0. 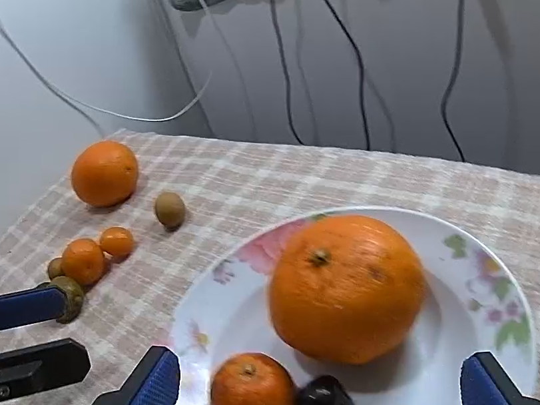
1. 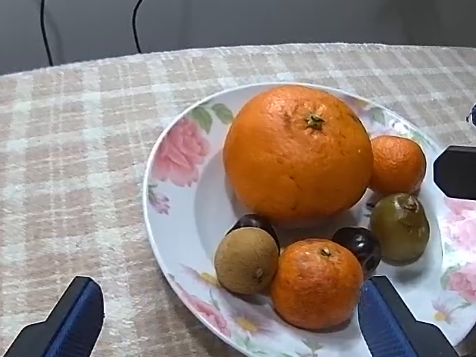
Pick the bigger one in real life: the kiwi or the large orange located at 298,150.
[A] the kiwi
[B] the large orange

B

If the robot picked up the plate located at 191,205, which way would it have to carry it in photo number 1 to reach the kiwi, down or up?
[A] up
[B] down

B

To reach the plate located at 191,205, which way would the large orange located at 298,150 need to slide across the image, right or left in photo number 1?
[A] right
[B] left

B

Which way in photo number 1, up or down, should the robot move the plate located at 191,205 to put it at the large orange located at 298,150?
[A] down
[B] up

B

